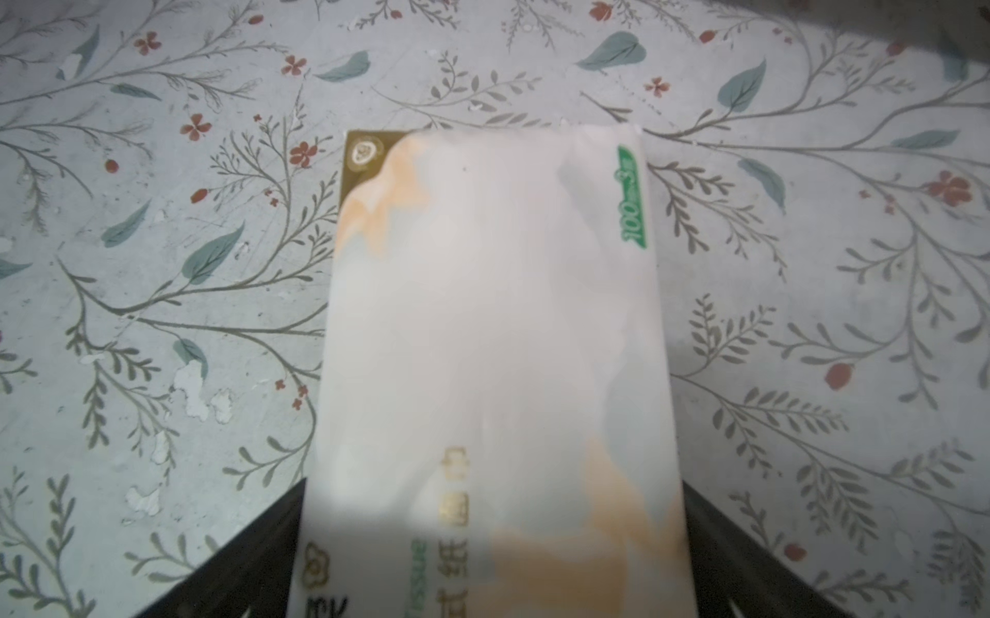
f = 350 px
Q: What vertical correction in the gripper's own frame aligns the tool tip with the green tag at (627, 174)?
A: up: 0.075 metres
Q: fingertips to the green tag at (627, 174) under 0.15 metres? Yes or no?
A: yes
